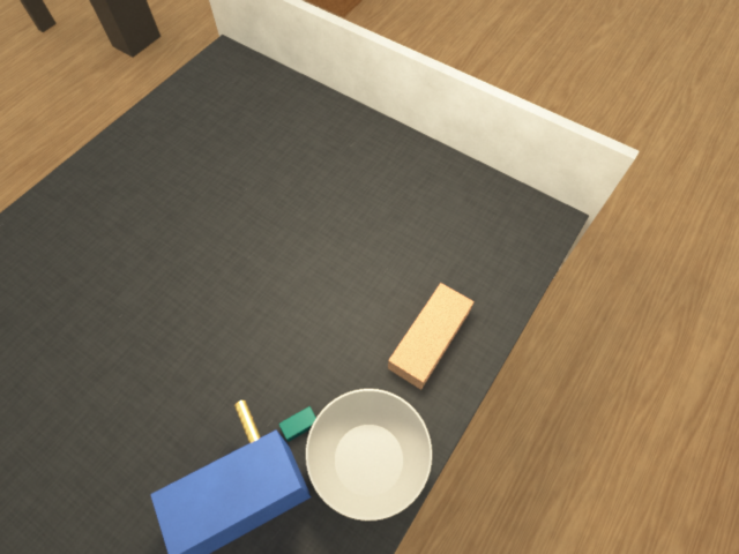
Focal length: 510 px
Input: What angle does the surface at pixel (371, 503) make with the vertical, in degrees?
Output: 38
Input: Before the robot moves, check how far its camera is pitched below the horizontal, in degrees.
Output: 62
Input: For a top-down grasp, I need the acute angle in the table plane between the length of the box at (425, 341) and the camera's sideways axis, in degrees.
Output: 56
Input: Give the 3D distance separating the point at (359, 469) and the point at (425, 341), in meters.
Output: 0.21
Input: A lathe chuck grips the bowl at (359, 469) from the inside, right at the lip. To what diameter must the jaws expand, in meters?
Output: 0.16
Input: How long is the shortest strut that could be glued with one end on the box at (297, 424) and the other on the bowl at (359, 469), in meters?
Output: 0.02
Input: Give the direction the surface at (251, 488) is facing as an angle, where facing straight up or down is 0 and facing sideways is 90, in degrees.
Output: 0
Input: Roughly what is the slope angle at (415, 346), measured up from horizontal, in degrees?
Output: 0
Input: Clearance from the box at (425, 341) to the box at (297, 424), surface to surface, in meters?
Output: 0.13
